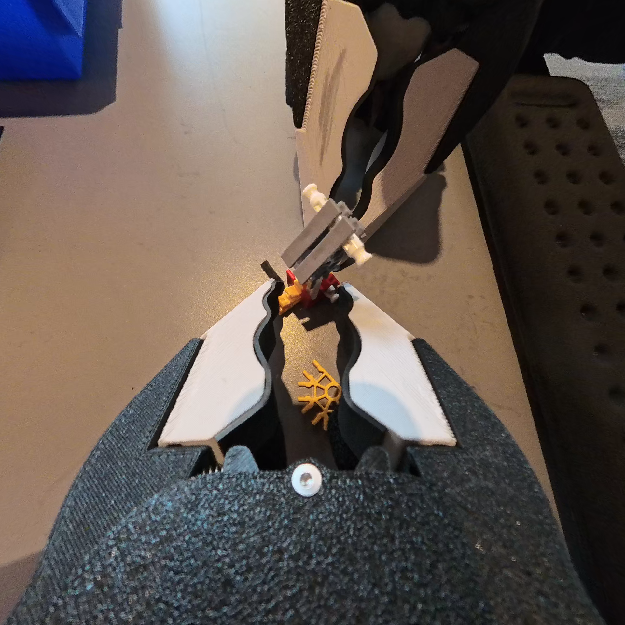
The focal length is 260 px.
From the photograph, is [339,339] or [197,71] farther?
[197,71]

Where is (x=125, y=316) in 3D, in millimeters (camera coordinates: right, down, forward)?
(-102, 2, 143)

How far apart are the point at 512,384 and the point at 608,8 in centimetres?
24.9

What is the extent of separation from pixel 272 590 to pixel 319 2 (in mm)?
163

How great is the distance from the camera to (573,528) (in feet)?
0.436

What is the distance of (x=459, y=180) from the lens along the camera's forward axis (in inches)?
7.15

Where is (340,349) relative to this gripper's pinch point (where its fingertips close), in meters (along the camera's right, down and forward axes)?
(0.016, 0.036, -0.003)

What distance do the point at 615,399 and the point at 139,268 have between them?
261 mm

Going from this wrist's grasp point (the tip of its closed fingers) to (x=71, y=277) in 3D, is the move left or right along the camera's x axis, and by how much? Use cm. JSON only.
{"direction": "left", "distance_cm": 13.4}

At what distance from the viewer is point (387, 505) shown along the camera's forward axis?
0.048m

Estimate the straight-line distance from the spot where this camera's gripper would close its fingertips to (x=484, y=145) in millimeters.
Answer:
150

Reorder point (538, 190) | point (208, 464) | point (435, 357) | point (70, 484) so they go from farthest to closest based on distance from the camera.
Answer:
point (538, 190) → point (70, 484) → point (435, 357) → point (208, 464)

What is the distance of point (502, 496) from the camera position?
0.052 metres

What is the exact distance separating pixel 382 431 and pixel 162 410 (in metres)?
0.057

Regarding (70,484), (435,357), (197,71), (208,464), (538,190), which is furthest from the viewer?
(197,71)

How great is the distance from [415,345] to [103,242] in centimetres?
17.5

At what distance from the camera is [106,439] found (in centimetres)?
6.2

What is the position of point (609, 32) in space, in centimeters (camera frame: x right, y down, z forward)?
(20.3, -19.2, 17.9)

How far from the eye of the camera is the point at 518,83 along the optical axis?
17.9cm

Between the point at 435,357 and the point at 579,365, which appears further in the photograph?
the point at 579,365

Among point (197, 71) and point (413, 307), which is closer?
point (413, 307)

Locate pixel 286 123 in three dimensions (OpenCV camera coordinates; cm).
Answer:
(-1.8, -13.0, 18.1)

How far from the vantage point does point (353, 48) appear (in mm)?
101

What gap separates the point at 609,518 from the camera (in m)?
0.122

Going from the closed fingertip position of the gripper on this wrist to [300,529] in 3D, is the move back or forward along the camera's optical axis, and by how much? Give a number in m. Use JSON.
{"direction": "back", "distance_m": 0.107}

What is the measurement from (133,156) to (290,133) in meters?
0.101

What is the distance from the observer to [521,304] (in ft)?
0.500
